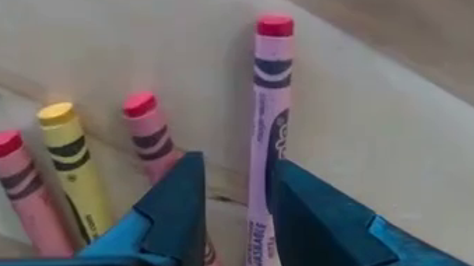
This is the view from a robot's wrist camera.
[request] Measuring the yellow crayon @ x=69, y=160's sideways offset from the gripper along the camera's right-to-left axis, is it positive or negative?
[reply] positive
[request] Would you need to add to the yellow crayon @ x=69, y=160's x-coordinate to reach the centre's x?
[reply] yes
